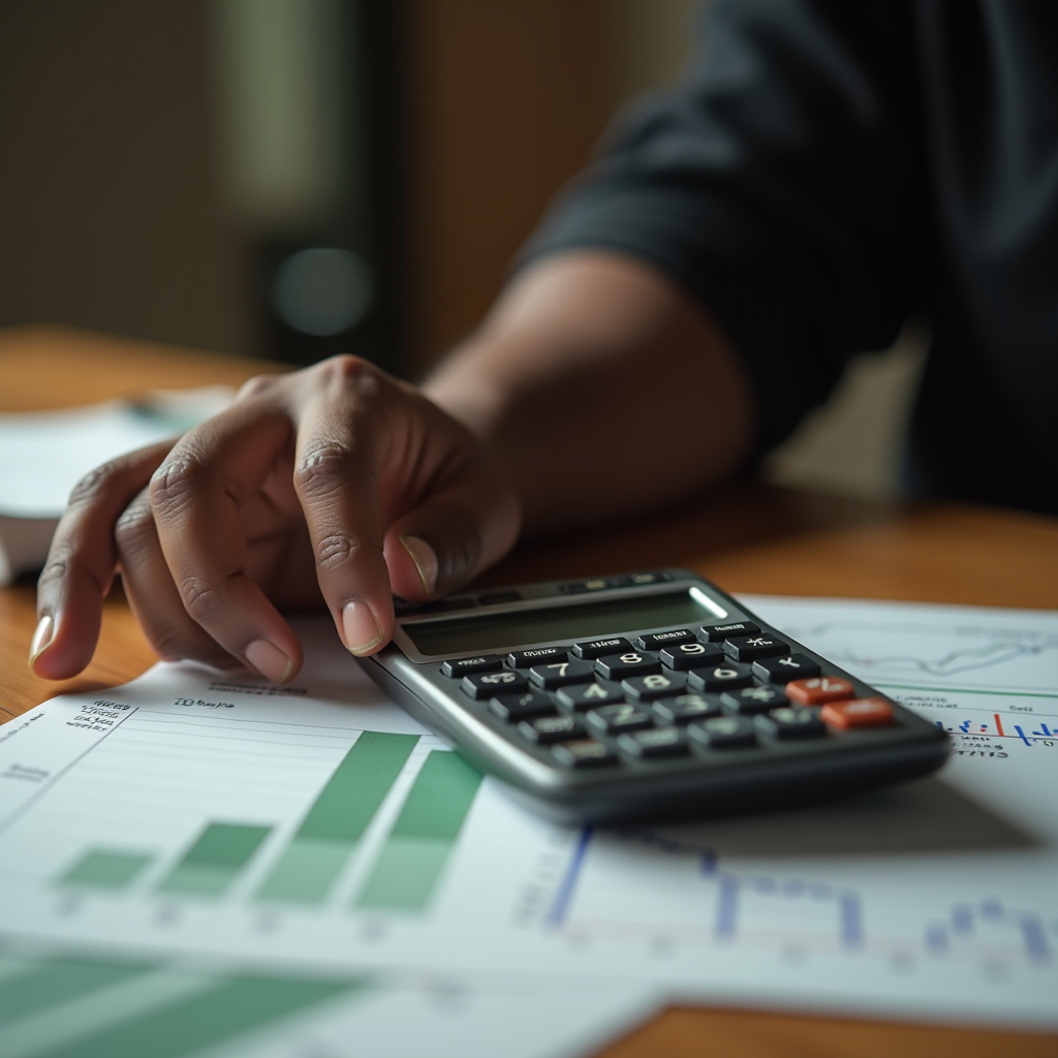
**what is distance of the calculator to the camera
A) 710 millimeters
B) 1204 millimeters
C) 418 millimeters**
C

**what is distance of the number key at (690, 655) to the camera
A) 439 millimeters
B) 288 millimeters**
A

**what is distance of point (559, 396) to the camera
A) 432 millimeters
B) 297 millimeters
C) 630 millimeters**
C

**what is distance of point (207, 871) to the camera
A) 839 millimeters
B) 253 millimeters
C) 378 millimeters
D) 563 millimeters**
C

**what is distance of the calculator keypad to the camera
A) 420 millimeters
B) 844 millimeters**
A

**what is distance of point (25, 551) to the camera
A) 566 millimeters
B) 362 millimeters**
A

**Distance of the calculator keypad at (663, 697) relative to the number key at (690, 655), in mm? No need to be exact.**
22 millimeters

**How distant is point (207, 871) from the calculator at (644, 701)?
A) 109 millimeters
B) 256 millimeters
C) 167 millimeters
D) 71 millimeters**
A

